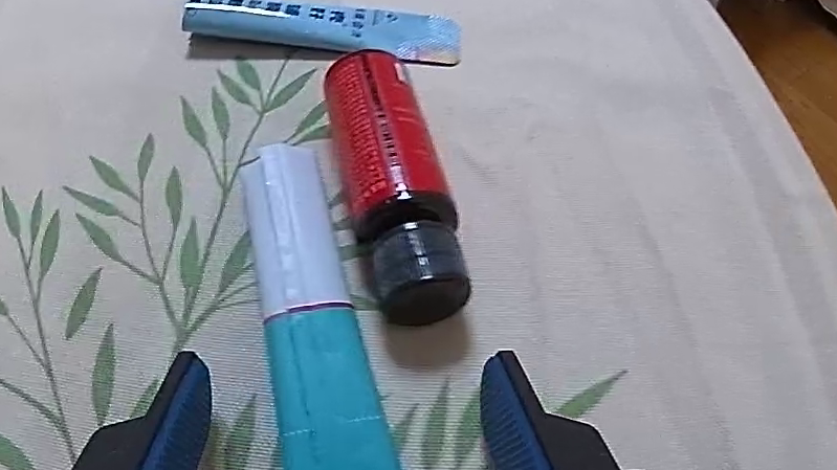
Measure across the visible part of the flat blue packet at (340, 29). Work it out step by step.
Physical size ≈ 8.9 cm
Endpoints: (183, 12), (460, 43)
Size in the image = √((460 - 183)² + (43 - 12)²) = 279 px
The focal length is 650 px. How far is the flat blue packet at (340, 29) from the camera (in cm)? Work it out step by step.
Distance from the camera = focal length × physical size / size in the image = 650 × 8.9 / 279 = 20.7 cm
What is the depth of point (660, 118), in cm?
18.0
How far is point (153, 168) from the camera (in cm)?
16.9
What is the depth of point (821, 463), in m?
0.109
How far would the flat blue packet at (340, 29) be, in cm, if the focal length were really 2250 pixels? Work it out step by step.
Distance from the camera = focal length × physical size / size in the image = 2250 × 8.9 / 279 = 71.8 cm
